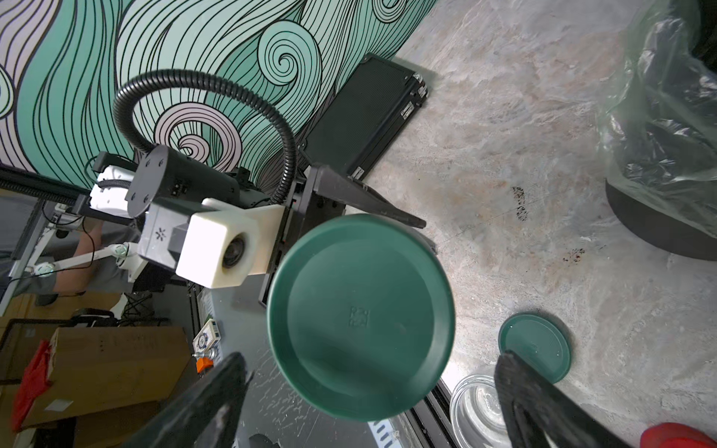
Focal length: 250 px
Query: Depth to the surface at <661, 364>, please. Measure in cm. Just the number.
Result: 28.3
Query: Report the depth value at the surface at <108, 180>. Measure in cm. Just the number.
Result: 31.9
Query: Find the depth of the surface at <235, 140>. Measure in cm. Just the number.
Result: 64.8
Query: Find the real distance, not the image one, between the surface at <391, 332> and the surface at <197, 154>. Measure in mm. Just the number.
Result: 699
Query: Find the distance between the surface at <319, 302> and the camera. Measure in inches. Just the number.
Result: 4.4
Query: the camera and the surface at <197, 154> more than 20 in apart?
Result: yes
